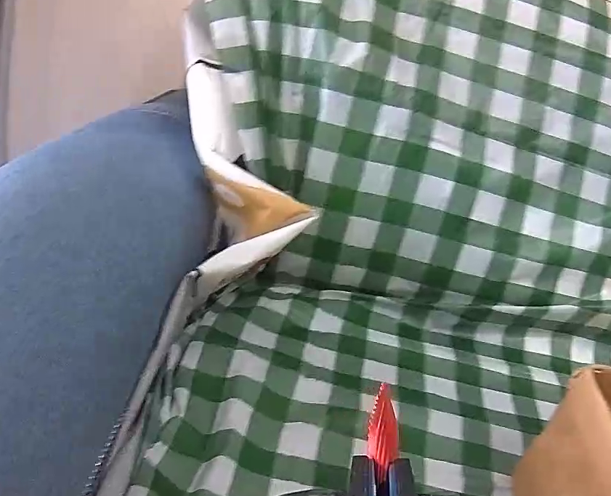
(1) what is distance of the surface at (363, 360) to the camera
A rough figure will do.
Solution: The camera is separated from the surface at (363, 360) by 52 centimeters.
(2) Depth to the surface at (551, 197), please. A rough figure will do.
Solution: The range from the camera to the surface at (551, 197) is 55 centimeters.
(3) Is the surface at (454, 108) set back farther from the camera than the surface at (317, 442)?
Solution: Yes.
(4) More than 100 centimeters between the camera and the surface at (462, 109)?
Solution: No.
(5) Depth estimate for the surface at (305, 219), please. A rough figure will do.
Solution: Seen from the camera, the surface at (305, 219) lies at a depth of 48 centimeters.
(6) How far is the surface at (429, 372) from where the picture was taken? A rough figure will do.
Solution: The surface at (429, 372) sits 52 centimeters from the camera.
